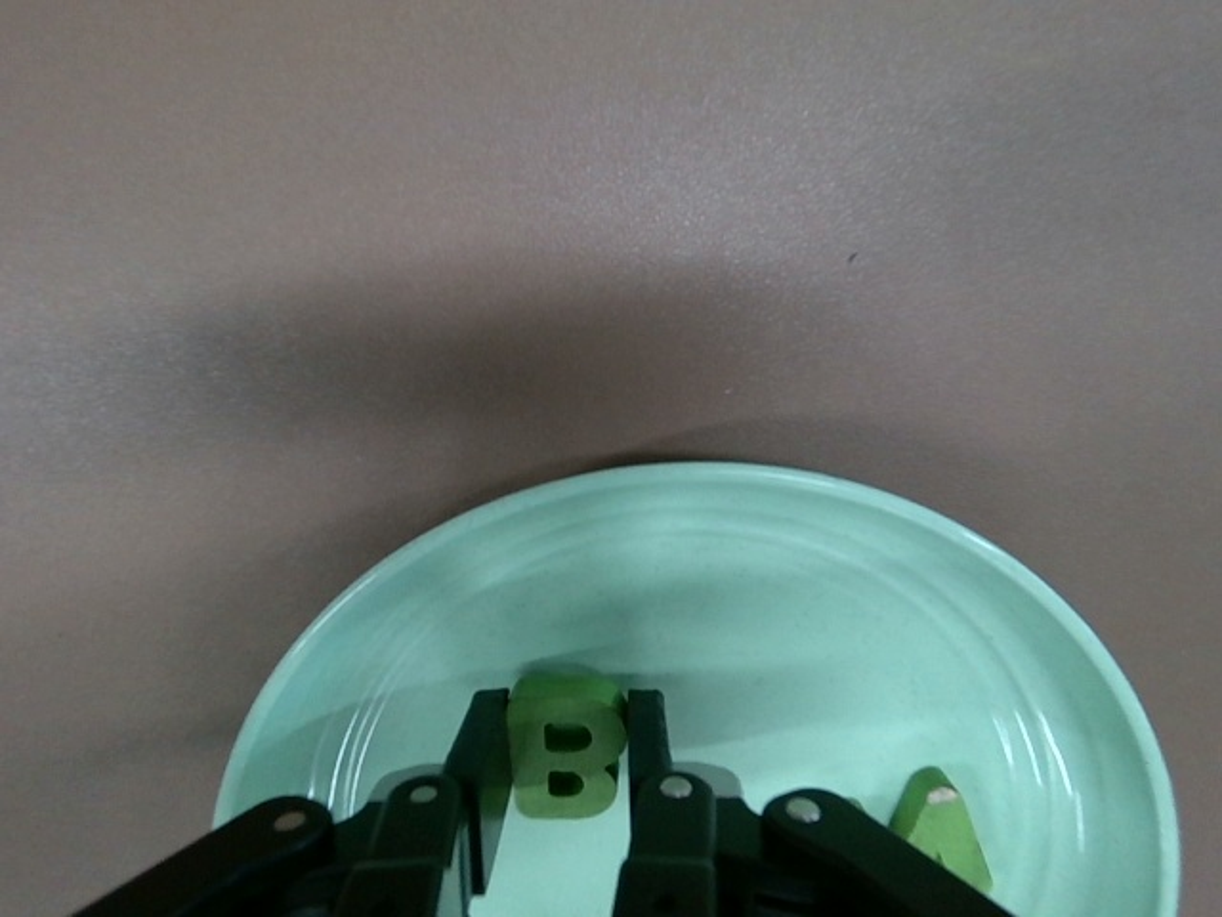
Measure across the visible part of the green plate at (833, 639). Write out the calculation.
Physical span ≈ 15.9 cm
Opposite edges: (315, 622), (1146, 721)
Span in the image = √((1146 - 315)² + (721 - 622)²) = 837 px
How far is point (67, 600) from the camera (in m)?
0.165
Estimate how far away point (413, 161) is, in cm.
14.3
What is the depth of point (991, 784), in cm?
16.6
